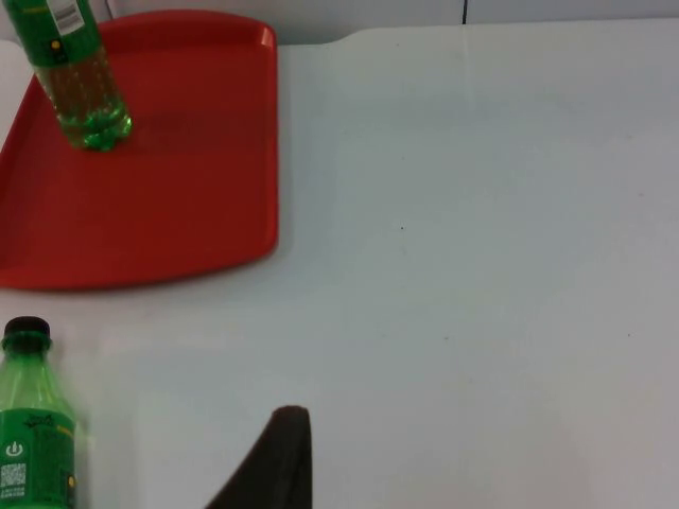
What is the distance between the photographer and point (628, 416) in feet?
1.35

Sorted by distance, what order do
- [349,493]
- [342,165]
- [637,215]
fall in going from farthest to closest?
[342,165]
[637,215]
[349,493]

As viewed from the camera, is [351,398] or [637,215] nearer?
[351,398]

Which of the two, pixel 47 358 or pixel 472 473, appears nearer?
pixel 472 473

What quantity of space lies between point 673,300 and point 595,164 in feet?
0.49

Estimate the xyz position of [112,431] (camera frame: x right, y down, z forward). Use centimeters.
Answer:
(-14.9, 10.4, 43.0)

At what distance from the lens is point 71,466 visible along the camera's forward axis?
0.39m

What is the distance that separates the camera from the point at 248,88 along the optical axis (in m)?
0.67

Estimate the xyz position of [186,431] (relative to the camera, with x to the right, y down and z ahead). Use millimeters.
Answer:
(-100, 104, 426)

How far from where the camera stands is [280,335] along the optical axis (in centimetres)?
46.9

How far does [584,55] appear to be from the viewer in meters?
0.67

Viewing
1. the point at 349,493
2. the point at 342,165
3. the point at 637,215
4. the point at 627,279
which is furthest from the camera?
the point at 342,165

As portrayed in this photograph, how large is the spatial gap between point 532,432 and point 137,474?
0.25 metres

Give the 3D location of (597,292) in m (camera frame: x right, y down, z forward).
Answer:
(0.190, 0.014, 0.476)

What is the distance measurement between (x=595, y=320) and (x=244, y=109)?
0.38 metres

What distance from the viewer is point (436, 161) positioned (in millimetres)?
579

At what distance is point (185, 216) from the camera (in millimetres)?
551

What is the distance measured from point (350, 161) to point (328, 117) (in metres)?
0.07

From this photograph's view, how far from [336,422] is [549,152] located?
0.32m

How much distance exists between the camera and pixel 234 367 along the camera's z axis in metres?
0.46

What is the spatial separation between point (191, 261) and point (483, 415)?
0.809 feet

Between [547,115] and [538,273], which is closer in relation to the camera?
[538,273]

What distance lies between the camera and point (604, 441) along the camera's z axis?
1.321 feet
